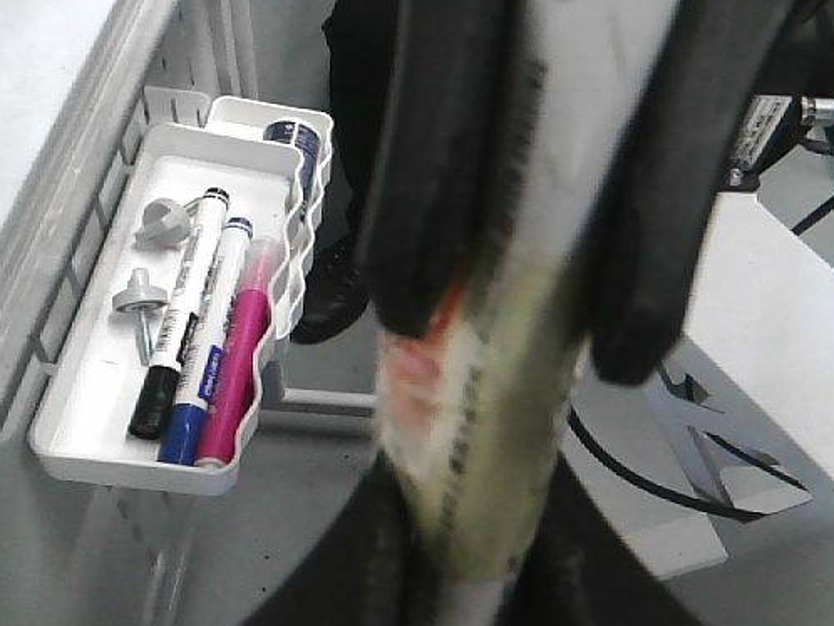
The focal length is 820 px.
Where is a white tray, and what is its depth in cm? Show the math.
Location: (82, 441)
Endpoints: (91, 281), (272, 348)
Apparent size = √((272 - 91)² + (348 - 281)²) = 193 px
Actual size ≈ 9.2 cm
Distance = focal length · actual size / apparent size = 820 · 9.2 / 193 = 39.1 cm
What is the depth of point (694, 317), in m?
0.411
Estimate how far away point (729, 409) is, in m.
0.426
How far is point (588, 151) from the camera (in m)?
0.073
